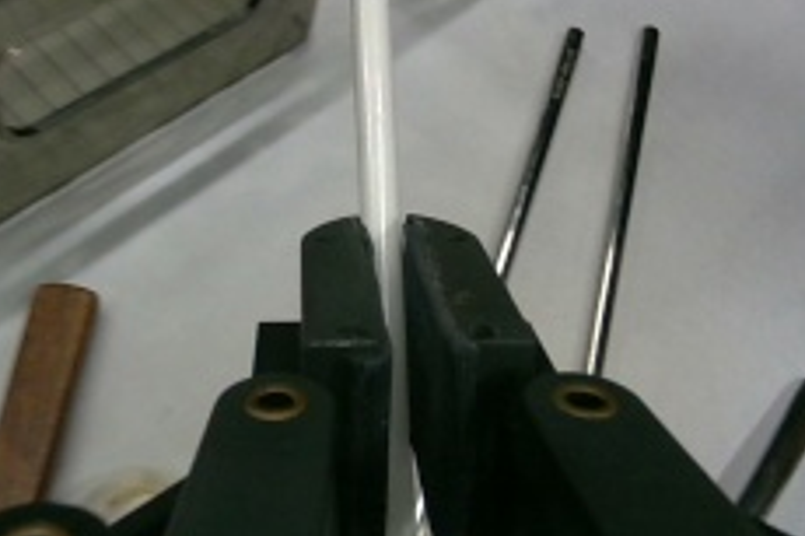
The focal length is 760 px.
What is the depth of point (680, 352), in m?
0.22
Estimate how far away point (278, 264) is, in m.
0.21
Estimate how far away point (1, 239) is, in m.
0.20
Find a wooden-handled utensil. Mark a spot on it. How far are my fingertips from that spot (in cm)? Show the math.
Where the fingertips would meet: pixel (390, 272), depth ≈ 11.2 cm
Wooden-handled utensil: pixel (36, 390), depth ≈ 17.5 cm
Forward = object depth - fingertip depth = 17.5 - 11.2 = 6.3 cm
Right of the fingertips ≈ -7.6 cm
Down from the fingertips ≈ 3.1 cm
Total distance = sqrt(forward^2 + right^2 + down^2) = sqrt(6.3^2 + (-7.6)^2 + 3.1^2) = 10.3 cm
